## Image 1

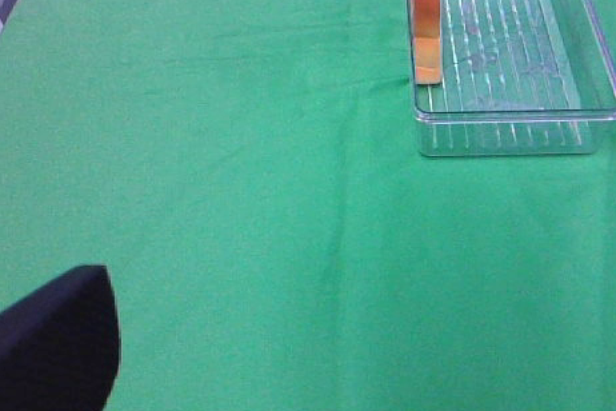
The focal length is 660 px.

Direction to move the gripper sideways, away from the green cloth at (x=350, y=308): right.
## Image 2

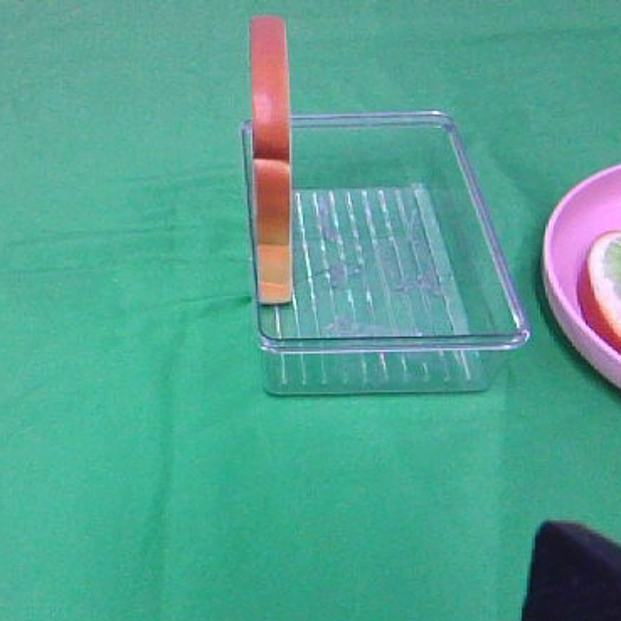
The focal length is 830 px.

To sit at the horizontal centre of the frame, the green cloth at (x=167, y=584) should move right.
